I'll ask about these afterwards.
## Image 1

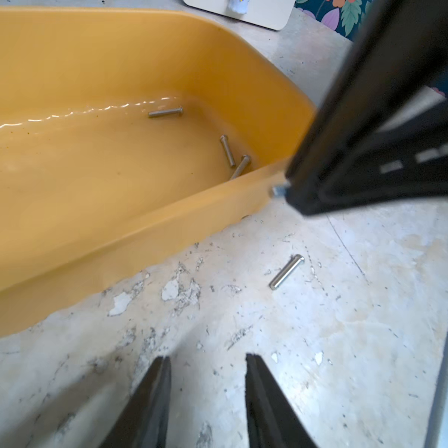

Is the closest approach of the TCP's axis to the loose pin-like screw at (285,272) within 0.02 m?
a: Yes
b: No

b: No

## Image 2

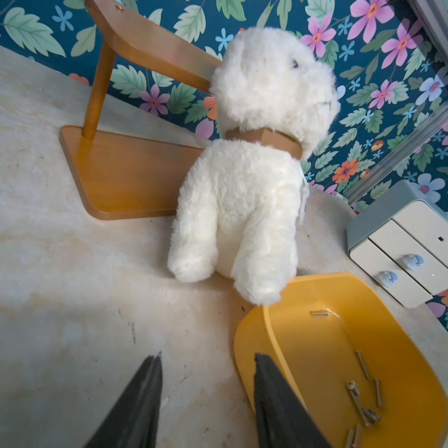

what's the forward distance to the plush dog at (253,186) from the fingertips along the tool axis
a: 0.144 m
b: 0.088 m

a: 0.144 m

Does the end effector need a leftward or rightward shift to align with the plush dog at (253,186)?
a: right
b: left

a: right

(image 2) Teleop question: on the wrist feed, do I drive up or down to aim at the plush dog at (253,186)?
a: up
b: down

a: up

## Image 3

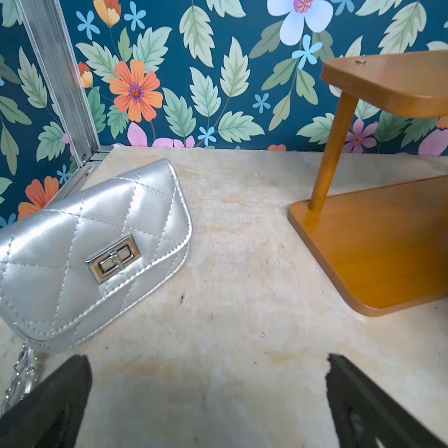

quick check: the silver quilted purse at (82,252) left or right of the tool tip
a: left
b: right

a: left

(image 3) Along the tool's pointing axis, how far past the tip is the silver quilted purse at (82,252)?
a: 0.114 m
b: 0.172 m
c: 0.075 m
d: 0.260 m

c: 0.075 m

